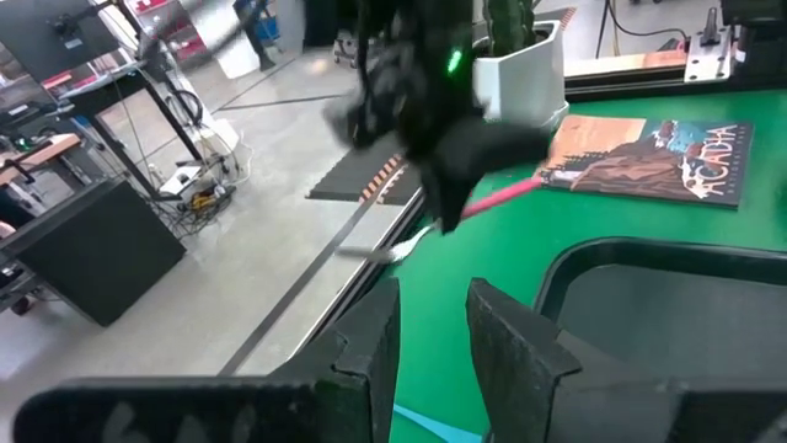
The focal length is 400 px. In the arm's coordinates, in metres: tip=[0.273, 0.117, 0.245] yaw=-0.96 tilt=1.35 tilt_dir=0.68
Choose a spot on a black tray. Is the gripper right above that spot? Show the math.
Black tray: at (676, 305)
Where the gripper would land: below the picture
Offset right in the picture ≈ 0.166 m
Offset up in the picture ≈ 0.162 m
Picture right, in the arm's axes = (cos(yaw), sin(yaw)) = (cos(-0.96), sin(-0.96)) = (0.574, -0.819)
Picture up, in the arm's axes = (-sin(yaw), cos(yaw)) = (0.819, 0.574)
Move = offset right * picture right + offset up * picture up = 0.166 * (0.574, -0.819) + 0.162 * (0.819, 0.574) = (0.228, -0.043) m
New position = tip + move = (0.273, 0.117) + (0.228, -0.043) = (0.501, 0.074) m
Length of the move = sqrt(0.228^2 + (-0.043)^2) = 0.232 m
Lined up (within 0.02 m)? 0.232 >= 0.02, so no
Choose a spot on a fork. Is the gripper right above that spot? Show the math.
Fork: at (391, 254)
Where the gripper would land: below the picture
Offset right in the picture ≈ -0.087 m
Offset up in the picture ≈ 0.320 m
Picture right, in the arm's axes = (cos(yaw), sin(yaw)) = (cos(-0.96), sin(-0.96)) = (0.574, -0.819)
Picture up, in the arm's axes = (-sin(yaw), cos(yaw)) = (0.819, 0.574)
Move = offset right * picture right + offset up * picture up = -0.087 * (0.574, -0.819) + 0.320 * (0.819, 0.574) = (0.212, 0.255) m
New position = tip + move = (0.273, 0.117) + (0.212, 0.255) = (0.485, 0.372) m
Length of the move = sqrt(0.212^2 + 0.255^2) = 0.332 m
Lined up (within 0.02 m)? 0.332 >= 0.02, so no
